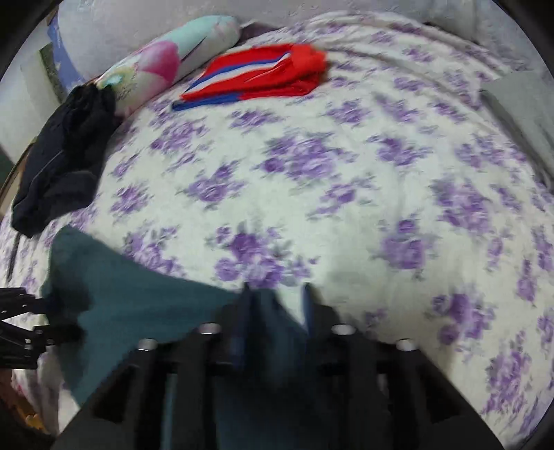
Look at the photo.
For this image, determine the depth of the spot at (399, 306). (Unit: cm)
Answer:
10.9 cm
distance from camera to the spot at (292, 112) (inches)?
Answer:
8.3 in
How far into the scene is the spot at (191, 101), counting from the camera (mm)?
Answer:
263 mm
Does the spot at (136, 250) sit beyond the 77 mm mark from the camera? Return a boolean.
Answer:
true
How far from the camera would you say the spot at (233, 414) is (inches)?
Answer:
3.1 in
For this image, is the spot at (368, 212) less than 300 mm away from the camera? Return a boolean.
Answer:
true
